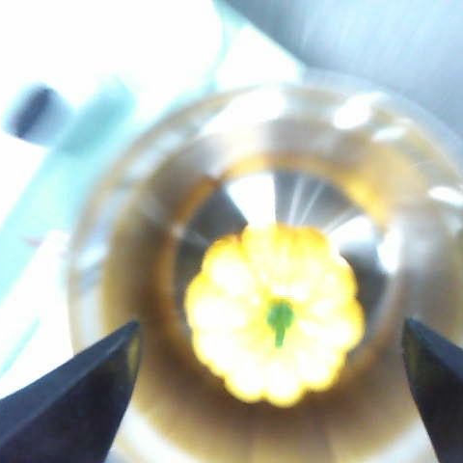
How far the fingers are from the yellow pumpkin near (273, 327)?
Answer:
58 millimeters
